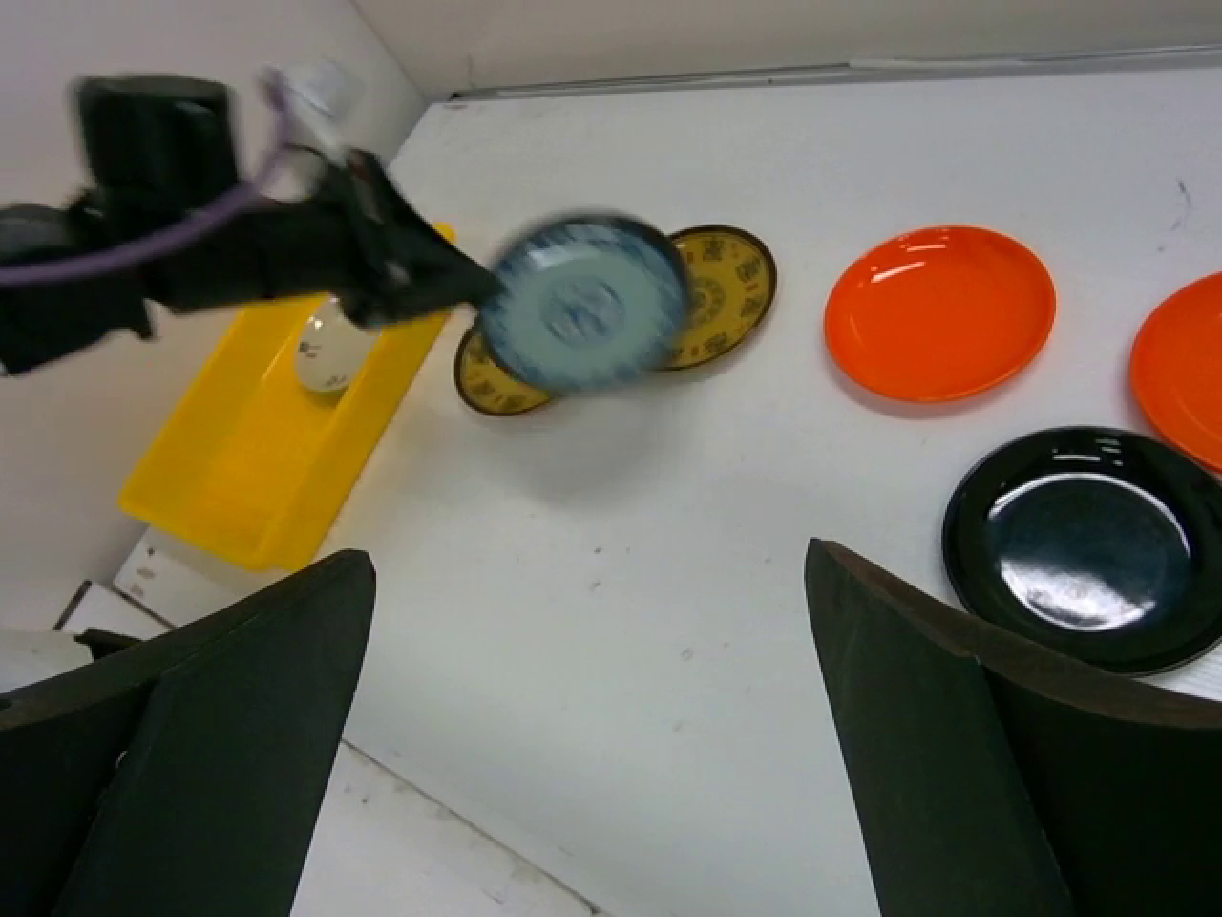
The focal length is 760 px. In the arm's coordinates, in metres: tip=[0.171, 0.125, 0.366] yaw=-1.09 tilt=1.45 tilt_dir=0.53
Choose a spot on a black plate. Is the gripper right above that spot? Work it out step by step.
Black plate: at (1083, 533)
Spot straight below the gripper: (855, 805)
Error right in the image: about 0.155 m
Error up in the image: about 0.133 m
Image right, in the arm's axes = (cos(yaw), sin(yaw)) = (cos(-1.09), sin(-1.09)) = (0.462, -0.887)
Image up, in the arm's axes = (-sin(yaw), cos(yaw)) = (0.887, 0.462)
Move = error right * image right + error up * image up = 0.155 * (0.462, -0.887) + 0.133 * (0.887, 0.462) = (0.190, -0.076) m
Target = tip + move = (0.171, 0.125) + (0.190, -0.076) = (0.361, 0.049) m
Length of the move = sqrt(0.190^2 + (-0.076)^2) = 0.205 m
Lined up (within 0.02 m)? 0.205 >= 0.02, so no
